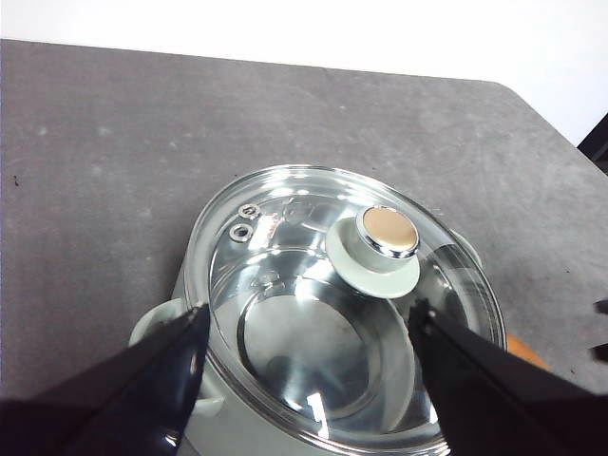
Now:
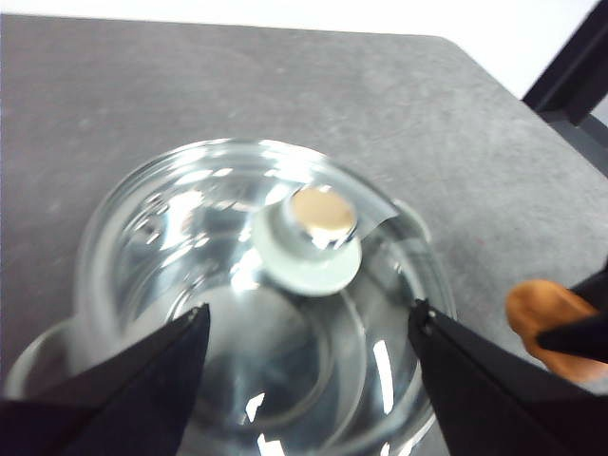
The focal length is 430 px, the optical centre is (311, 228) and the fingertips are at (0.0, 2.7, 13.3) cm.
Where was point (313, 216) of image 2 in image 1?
[381, 231]
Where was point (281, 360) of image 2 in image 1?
[336, 363]
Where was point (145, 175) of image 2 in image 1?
[239, 188]
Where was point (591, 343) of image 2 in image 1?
out of view
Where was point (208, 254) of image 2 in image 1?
[279, 263]
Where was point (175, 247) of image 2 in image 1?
[255, 253]
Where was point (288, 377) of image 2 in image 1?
[341, 380]
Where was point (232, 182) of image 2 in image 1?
[306, 203]
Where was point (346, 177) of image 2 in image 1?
[407, 204]
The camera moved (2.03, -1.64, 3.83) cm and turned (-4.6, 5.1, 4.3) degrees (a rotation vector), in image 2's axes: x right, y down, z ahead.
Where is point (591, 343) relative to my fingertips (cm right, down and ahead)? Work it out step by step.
Same point in image 1: out of view, so can't triangulate
Estimated depth ≈ 22.1 cm
Right of the camera = (x - centre x) · depth / focal length = (591 - 311) · 22.1 / 430 = 14.4 cm
Down from the camera = (y - centre y) · depth / focal length = (343 - 228) · 22.1 / 430 = 5.9 cm
From the fingertips = (right, down, depth) - fingertips = (14.4, 5.9, 22.1) - (0.0, 2.7, 13.3) = (14.4, 3.2, 8.8) cm
Between the fingers? no
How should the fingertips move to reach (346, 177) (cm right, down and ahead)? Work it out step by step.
Same point in image 1: (407, 204)
Lens distortion: small
Without the rotation = (407, 204) rotated by (4.6, -5.1, -4.3) degrees = (365, 164)
Disparity in x = 365 - 346 = 19 px
Pixels from centre = 365 - 311 = 54 px
Depth = (focal length · move right - pixels from centre · move ahead) / disparity = (430 · 2.03 - 54 · 3.83) / 19 = (872.9 - 206.82) / 19 = 666.08 / 19 = 35.1 cm
Right of the camera = (x - centre x) · depth / focal length = (346 - 311) · 35.1 / 430 = 2.9 cm
Down from the camera = (y - centre y) · depth / focal length = (177 - 228) · 35.1 / 430 = -4.2 cm
From the fingertips = (right, down, depth) - fingertips = (2.9, -4.2, 35.1) - (0.0, 2.7, 13.3) = (2.9, -6.9, 21.8) cm
Between the fingers? no
